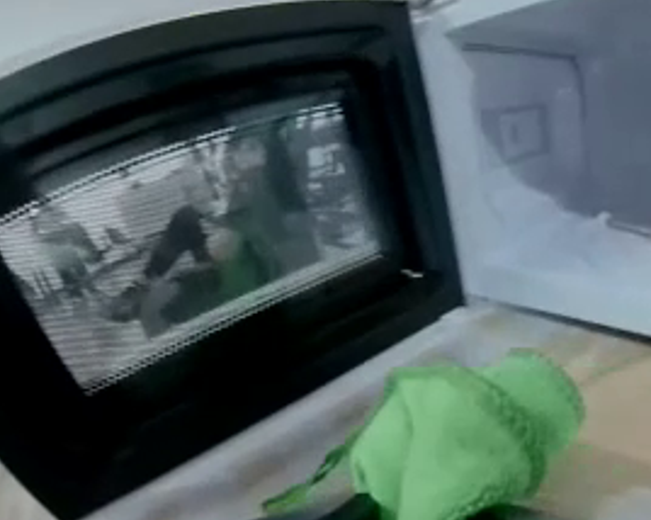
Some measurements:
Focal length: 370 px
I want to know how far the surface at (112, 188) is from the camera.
18.9 centimetres.
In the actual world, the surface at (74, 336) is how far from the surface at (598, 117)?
50.1 centimetres.
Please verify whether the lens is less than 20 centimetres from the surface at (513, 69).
No.
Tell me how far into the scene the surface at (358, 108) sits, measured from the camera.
23.5 centimetres.
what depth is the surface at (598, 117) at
32.6 centimetres.
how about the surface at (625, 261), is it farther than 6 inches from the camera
Yes.
